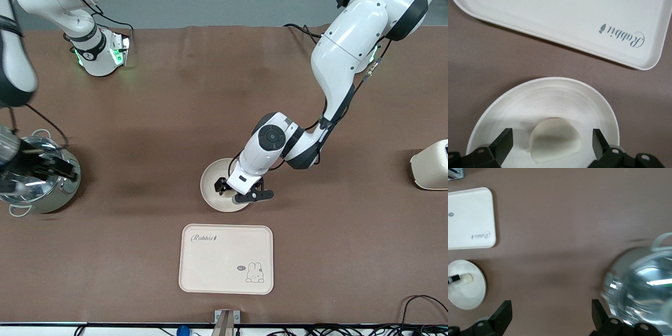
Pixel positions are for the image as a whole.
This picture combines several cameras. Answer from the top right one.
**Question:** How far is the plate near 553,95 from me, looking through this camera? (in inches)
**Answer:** 7.2 in

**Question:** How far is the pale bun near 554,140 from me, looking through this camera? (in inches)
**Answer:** 6.6 in

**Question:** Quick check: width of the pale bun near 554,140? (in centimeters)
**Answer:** 6.4 cm

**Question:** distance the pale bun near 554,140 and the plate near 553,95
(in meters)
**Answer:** 0.057 m

